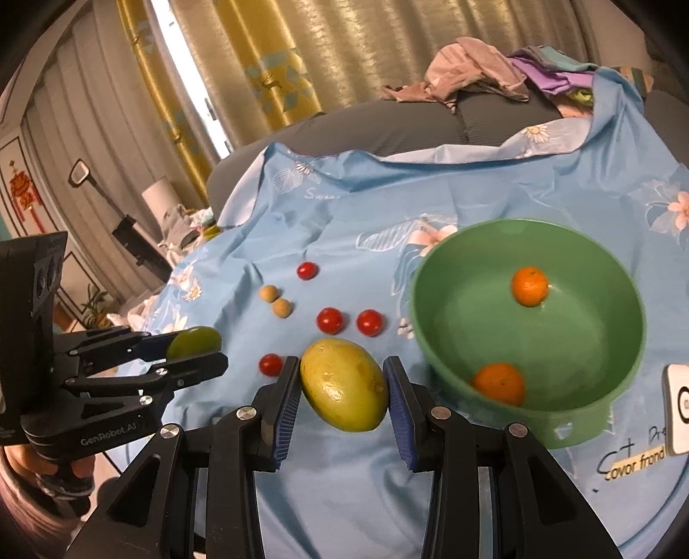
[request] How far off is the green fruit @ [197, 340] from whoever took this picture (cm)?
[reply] Estimated at 15.4 cm.
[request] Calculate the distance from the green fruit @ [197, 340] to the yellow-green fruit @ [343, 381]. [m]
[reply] That's roughly 0.112 m.
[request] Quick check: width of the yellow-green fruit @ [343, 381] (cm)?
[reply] Maybe 3.2 cm.
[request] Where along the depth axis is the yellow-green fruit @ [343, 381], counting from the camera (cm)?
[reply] Maybe 9.7 cm.
